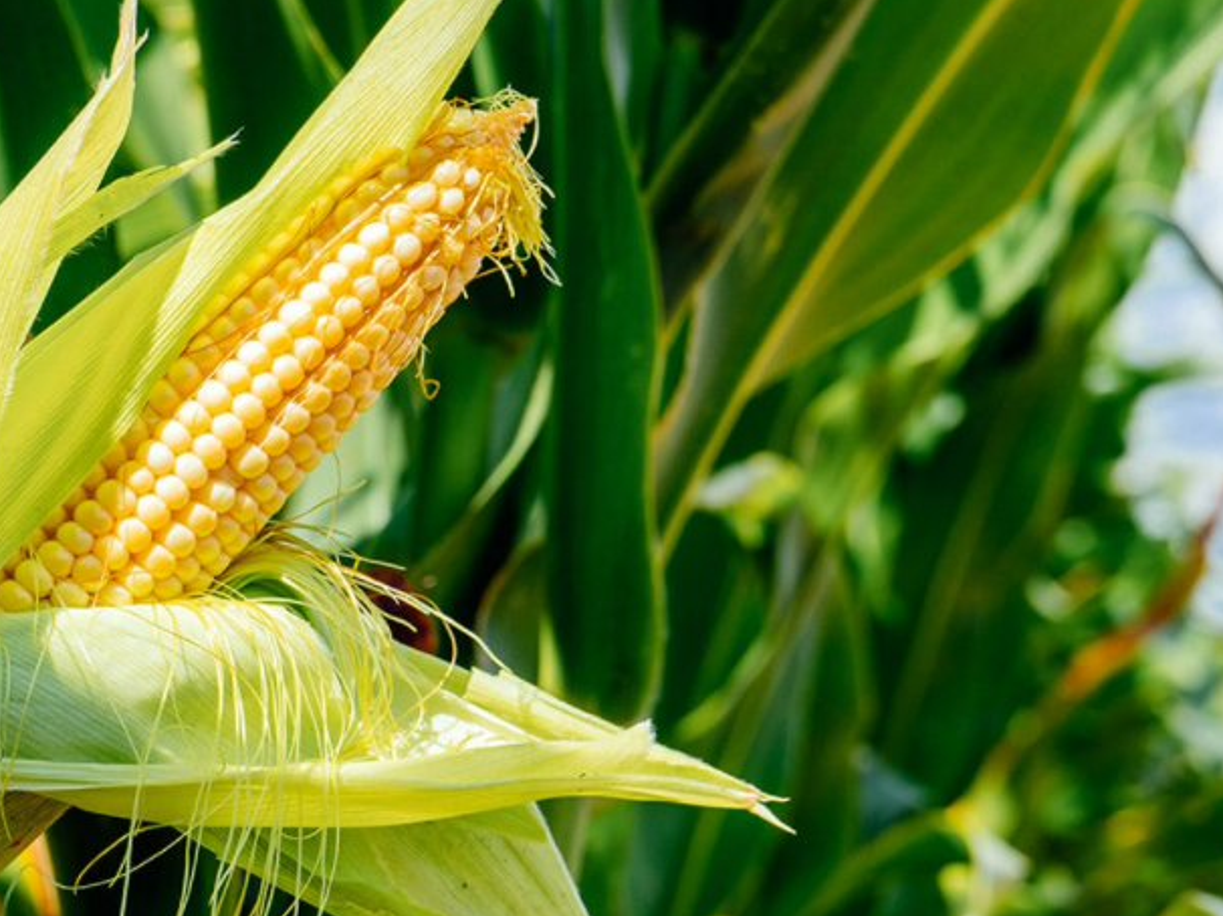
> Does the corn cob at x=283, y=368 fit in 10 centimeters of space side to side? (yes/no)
yes
